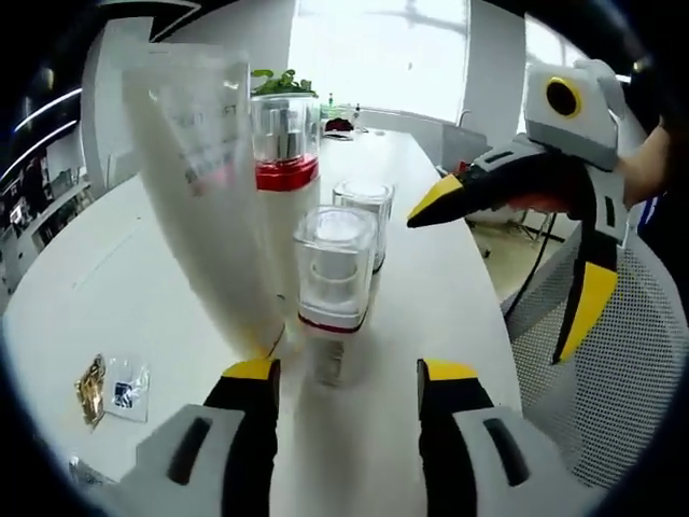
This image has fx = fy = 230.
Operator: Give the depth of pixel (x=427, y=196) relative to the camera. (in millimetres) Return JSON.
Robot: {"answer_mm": 153}
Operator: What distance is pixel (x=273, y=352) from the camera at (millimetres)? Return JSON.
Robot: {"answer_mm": 131}
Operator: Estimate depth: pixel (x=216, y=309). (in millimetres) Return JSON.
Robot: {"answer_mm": 85}
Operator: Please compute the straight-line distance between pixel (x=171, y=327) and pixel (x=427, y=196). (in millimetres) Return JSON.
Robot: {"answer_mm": 249}
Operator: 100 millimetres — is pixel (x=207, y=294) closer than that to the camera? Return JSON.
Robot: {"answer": true}
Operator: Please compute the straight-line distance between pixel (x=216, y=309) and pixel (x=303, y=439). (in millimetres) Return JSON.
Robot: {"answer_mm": 102}
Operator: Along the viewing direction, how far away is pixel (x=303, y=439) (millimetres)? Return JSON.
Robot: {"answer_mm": 110}
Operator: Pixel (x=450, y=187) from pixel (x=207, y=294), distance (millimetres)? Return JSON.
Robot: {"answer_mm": 156}
